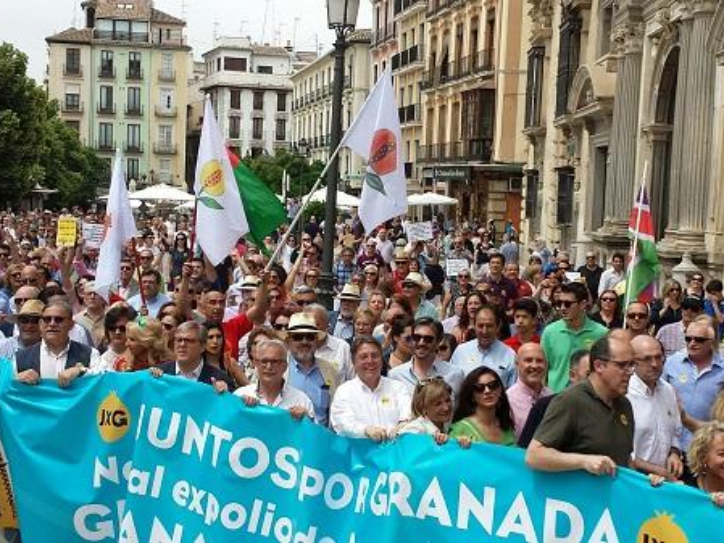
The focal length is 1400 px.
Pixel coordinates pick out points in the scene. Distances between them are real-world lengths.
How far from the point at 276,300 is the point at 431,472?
5.76 m

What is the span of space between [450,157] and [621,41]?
98.7ft

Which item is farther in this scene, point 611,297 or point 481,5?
point 481,5

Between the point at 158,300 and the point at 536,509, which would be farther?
the point at 158,300

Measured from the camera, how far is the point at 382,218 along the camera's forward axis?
12.3 m

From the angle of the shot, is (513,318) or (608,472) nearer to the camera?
(608,472)

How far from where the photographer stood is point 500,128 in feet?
155

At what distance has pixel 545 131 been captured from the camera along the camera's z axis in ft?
109

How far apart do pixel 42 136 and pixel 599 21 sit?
3590 cm

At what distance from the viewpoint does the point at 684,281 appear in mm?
18427

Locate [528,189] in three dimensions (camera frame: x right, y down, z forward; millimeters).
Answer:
(4245, -2102, 35711)

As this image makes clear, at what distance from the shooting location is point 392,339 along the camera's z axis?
9.08 m

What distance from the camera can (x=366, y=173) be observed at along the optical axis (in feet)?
40.4

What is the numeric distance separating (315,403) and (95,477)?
5.26ft

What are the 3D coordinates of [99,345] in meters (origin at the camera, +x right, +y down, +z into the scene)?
(-1.80, 0.51, 9.63)

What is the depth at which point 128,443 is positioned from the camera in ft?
21.9

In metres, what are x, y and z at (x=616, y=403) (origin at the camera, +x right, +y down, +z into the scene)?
(1.04, 0.54, 5.70)

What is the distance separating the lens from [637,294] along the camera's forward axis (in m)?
11.7

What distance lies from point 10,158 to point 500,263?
4392 centimetres

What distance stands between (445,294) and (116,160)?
242 inches

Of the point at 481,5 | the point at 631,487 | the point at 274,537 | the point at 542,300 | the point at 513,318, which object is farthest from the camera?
the point at 481,5

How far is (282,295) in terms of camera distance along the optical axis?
11.7 meters

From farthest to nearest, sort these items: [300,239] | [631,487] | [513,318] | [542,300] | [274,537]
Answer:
[300,239], [542,300], [513,318], [274,537], [631,487]
